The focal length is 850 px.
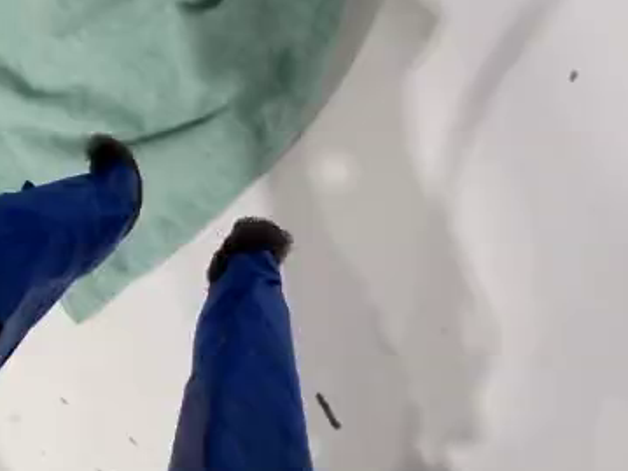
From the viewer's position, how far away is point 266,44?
0.928 ft

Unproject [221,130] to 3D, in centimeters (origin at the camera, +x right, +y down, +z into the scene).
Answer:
(-3.2, -3.6, 29.9)

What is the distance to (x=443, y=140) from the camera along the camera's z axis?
283 millimetres

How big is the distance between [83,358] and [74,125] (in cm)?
9.8

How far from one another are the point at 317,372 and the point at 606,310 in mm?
101

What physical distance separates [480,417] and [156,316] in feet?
0.416

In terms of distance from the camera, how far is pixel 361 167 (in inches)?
11.50

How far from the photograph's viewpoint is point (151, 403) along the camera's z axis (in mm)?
346

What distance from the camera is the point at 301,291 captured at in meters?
0.313

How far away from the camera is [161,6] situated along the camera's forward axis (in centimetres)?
28.8

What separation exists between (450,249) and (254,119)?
7.9cm

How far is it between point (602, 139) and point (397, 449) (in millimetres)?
132

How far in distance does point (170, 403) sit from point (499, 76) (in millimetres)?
177

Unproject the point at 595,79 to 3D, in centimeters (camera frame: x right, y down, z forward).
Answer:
(8.1, -4.5, 26.7)

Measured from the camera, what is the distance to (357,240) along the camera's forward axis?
0.988 ft

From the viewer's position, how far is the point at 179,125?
0.995 ft

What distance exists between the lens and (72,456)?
36.5 centimetres

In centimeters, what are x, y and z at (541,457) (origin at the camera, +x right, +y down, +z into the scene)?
(8.0, 7.9, 31.3)
